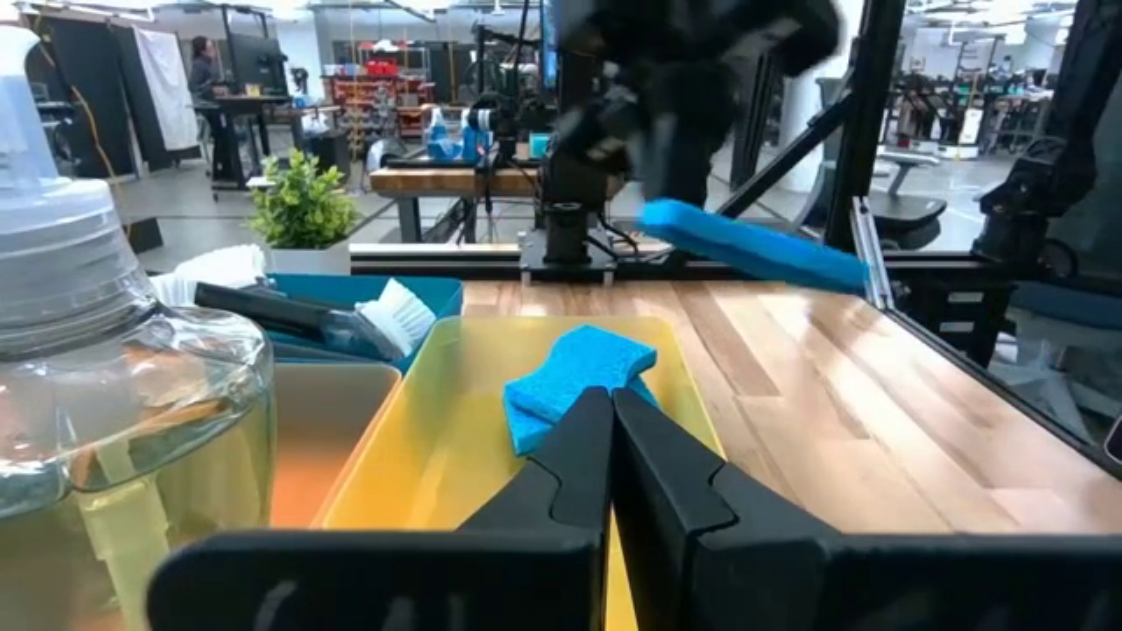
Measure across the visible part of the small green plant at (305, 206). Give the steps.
Physical size ≈ 10.1 cm
Opposite edges: (287, 248), (320, 174)
Size in the image = √((320 − 287)² + (248 − 174)²) = 81 px
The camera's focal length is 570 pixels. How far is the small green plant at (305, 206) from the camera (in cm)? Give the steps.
Depth = focal length × physical size / size in the image = 570 × 10.1 / 81 = 71.1 cm
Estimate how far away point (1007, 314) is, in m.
0.984
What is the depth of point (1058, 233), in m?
0.876
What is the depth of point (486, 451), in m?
0.422
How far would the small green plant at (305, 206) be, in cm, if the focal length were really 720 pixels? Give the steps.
Depth = focal length × physical size / size in the image = 720 × 10.1 / 81 = 89.8 cm
